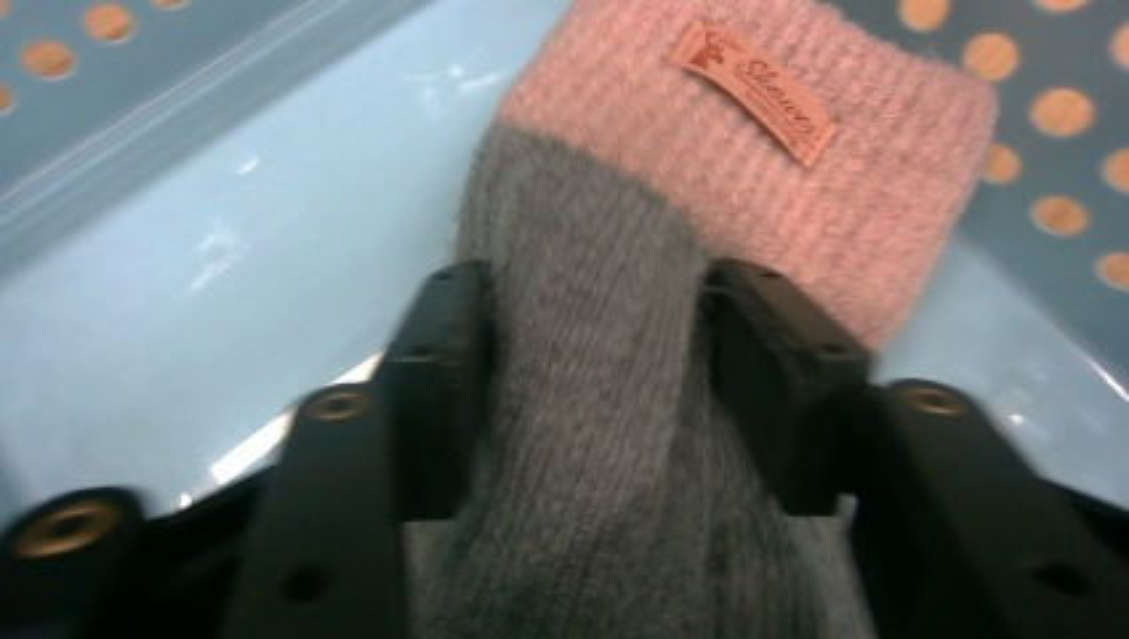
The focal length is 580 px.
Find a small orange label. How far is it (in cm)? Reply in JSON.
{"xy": [714, 54], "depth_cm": 12.2}
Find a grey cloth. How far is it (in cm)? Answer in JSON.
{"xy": [621, 536], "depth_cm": 8.4}
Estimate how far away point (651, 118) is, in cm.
11.7
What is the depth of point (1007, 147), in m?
0.120
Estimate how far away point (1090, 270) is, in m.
0.118
